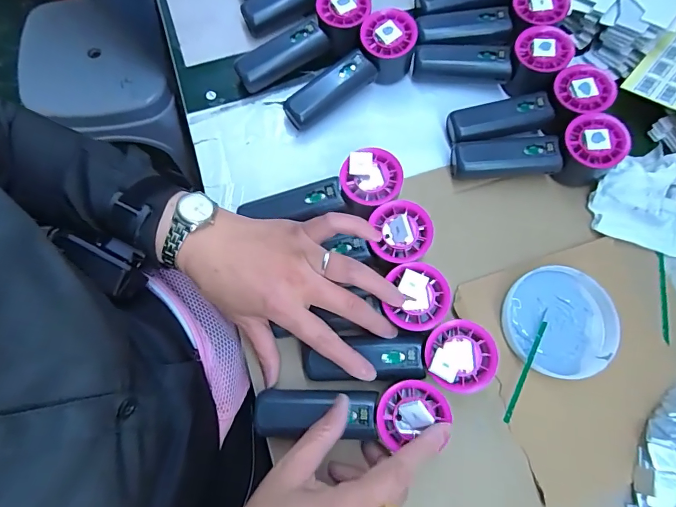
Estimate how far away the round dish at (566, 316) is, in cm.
37.9
